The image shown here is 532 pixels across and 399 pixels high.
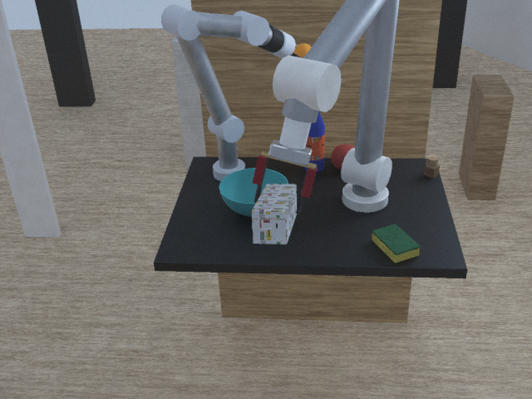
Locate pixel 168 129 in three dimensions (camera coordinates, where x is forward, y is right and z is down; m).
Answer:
(4.249, -0.650, -0.468)

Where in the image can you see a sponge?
(396, 243)

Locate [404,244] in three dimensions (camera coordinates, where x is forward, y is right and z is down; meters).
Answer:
(1.524, 0.331, 0.108)

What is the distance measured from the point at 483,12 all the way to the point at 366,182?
403.7 centimetres

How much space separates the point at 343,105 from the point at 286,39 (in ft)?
1.518

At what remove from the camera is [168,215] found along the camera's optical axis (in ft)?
11.034

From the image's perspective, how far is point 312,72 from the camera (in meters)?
1.217

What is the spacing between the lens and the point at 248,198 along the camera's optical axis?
177.2 cm

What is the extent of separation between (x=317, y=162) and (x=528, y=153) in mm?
2379

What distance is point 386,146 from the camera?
219.6 cm

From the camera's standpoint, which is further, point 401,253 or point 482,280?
point 482,280

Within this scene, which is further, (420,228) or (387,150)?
(387,150)

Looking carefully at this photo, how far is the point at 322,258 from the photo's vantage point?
154.1cm

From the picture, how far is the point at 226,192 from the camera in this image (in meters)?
1.739

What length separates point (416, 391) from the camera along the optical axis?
2317mm

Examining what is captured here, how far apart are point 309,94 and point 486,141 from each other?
222.0 cm

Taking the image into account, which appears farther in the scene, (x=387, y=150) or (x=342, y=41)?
(x=387, y=150)

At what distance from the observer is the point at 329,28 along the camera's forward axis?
1313mm
